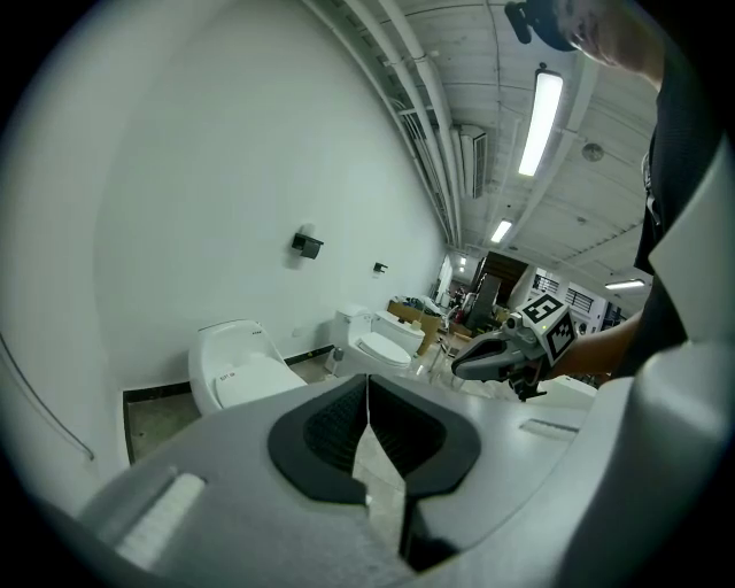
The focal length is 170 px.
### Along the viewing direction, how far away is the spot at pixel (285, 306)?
47.7 in

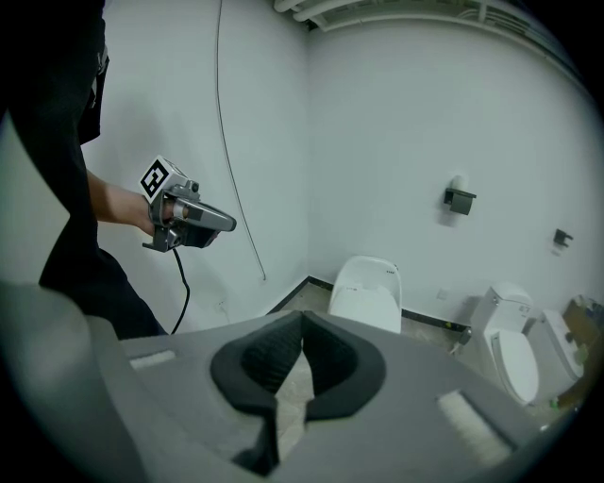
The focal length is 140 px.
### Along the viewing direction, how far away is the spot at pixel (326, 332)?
3.3 in

